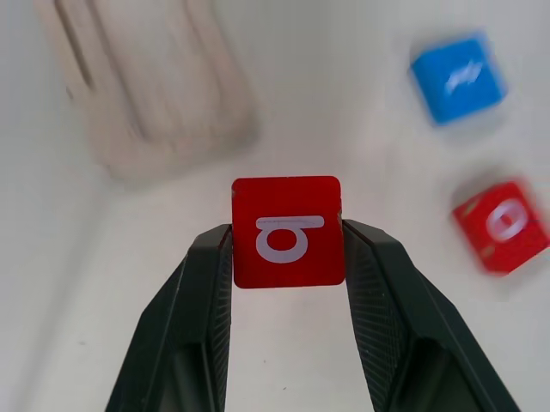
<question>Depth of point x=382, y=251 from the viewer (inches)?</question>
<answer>Around 2.9 inches.</answer>
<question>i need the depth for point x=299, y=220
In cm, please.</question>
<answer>The depth is 9.6 centimetres.</answer>
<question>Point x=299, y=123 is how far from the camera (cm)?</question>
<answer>The camera is 15.6 centimetres from point x=299, y=123.</answer>
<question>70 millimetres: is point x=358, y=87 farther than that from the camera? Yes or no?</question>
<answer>yes</answer>
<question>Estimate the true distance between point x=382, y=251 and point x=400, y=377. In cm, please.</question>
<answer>I'd say 2.5 centimetres.</answer>
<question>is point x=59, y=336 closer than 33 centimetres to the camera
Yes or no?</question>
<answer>yes</answer>
